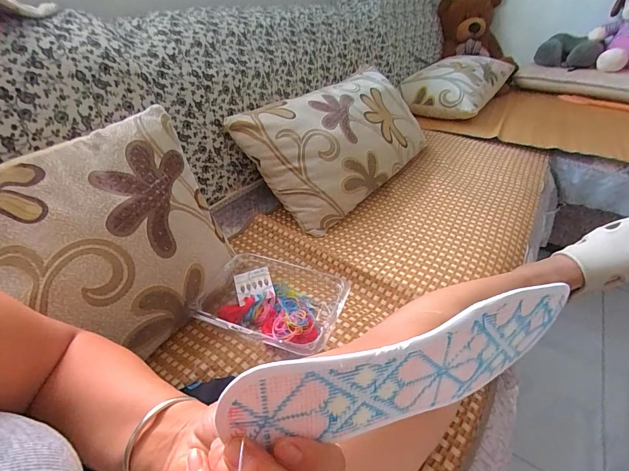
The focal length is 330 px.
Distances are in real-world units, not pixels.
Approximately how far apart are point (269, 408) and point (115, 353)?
0.761 feet

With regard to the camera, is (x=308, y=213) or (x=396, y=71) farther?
(x=396, y=71)

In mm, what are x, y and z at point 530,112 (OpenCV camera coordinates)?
(917, -523, 1411)

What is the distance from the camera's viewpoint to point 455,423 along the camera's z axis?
436 millimetres

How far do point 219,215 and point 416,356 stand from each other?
67.5 centimetres

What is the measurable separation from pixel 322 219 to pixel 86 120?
0.484 meters

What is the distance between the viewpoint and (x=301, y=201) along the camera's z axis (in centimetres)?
76.8

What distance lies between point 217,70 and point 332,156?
0.329 m

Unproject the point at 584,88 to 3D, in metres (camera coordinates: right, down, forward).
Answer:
(1.316, -0.718, 1.618)

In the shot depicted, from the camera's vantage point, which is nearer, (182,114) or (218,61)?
(182,114)

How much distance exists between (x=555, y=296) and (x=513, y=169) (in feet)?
3.131

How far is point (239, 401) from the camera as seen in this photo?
0.167 m

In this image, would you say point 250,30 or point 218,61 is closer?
point 218,61

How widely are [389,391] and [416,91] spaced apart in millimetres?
1441

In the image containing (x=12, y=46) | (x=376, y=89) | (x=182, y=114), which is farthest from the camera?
(x=376, y=89)

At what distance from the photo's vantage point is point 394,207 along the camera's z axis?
0.858 metres

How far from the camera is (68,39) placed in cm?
57.1

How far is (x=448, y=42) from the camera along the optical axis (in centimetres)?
184.0

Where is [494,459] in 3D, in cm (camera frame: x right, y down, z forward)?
(23.1, 28.8, 42.7)

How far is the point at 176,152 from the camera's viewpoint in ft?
1.824

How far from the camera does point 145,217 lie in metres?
0.482

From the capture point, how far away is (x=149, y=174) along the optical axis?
51.0cm

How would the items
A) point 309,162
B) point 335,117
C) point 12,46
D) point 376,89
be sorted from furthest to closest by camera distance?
1. point 376,89
2. point 335,117
3. point 309,162
4. point 12,46
